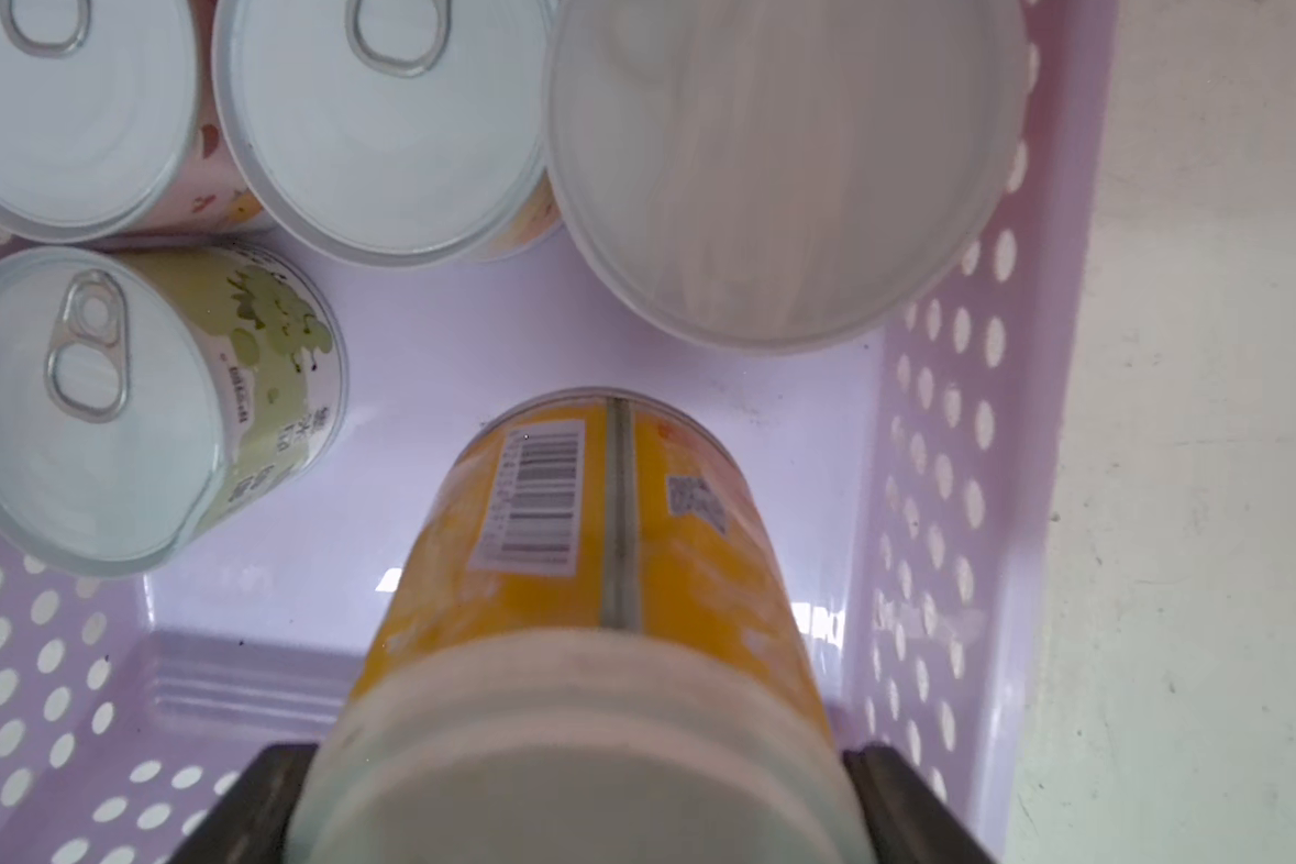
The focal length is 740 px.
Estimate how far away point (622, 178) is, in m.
0.129
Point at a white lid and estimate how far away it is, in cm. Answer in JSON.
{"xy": [786, 65], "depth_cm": 12.0}
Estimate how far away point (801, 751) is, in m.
0.070
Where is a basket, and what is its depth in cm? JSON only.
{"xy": [61, 711], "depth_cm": 22.6}
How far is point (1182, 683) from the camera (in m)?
0.213
